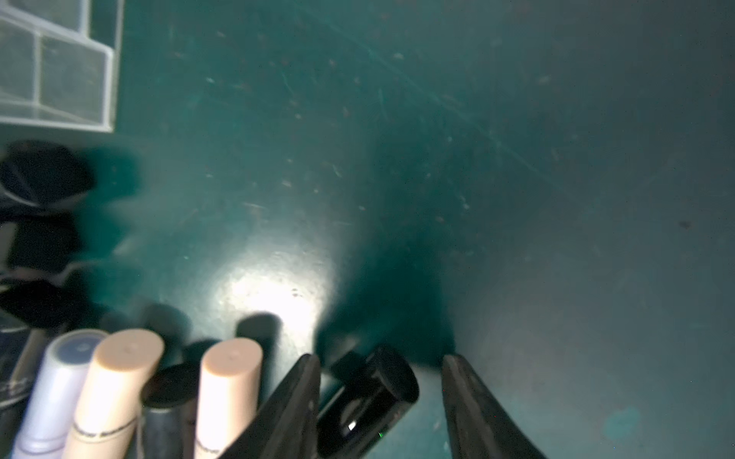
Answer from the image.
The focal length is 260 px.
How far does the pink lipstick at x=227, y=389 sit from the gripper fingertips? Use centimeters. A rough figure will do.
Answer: Around 5 cm, I'd say.
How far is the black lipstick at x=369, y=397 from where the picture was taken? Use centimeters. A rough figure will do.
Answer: About 8 cm.
